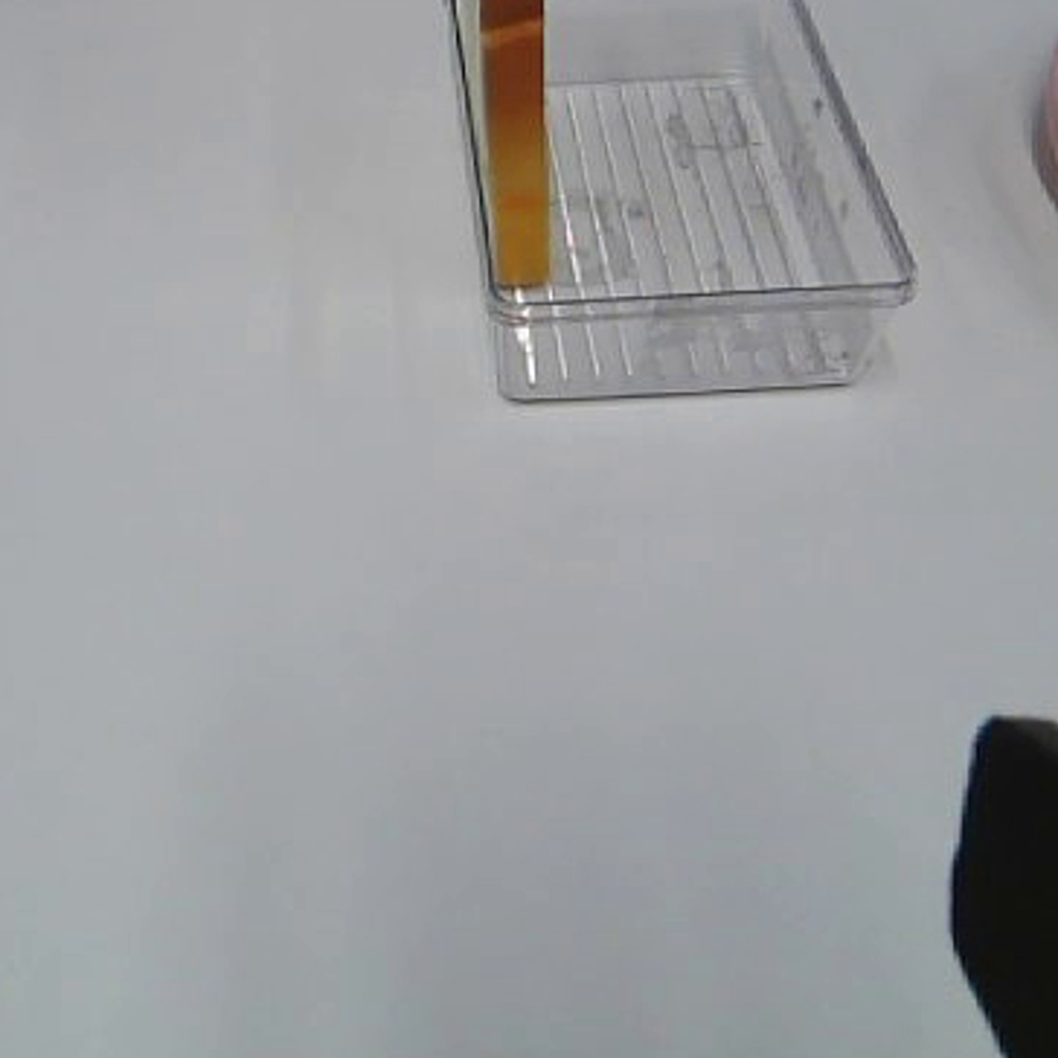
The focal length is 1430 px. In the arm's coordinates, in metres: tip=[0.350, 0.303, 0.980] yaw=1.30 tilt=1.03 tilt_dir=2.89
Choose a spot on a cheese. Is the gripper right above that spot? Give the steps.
Cheese: pixel (498, 13)
Where the gripper would land: below the image
Error right in the image ≈ 0.036 m
Error up in the image ≈ 0.327 m
Image right, in the arm's axes = (cos(yaw), sin(yaw)) = (cos(1.30), sin(1.30)) = (0.267, 0.964)
Image up, in the arm's axes = (-sin(yaw), cos(yaw)) = (-0.964, 0.267)
Move = error right · image right + error up · image up = 0.036 · (0.267, 0.964) + 0.327 · (-0.964, 0.267) = (-0.306, 0.122) m
Goal = tip + move = (0.350, 0.303) + (-0.306, 0.122) = (0.044, 0.425) m
Distance to move = √((-0.306)² + 0.122²) = 0.329 m
Lined up (within 0.02 m)? 0.329 ≥ 0.02, so no
